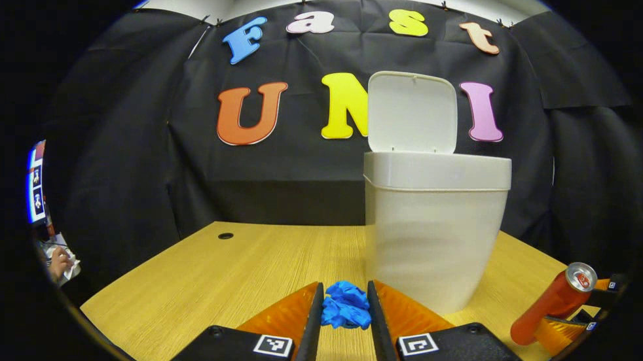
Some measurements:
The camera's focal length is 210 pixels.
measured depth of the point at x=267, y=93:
72.0 cm
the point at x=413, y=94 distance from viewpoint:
34.4 cm
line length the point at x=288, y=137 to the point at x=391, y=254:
61.0 cm
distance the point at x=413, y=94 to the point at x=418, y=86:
2.4 cm
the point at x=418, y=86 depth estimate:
33.8 cm
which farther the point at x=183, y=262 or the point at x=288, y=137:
the point at x=288, y=137
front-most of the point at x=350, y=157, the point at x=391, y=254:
the point at x=391, y=254
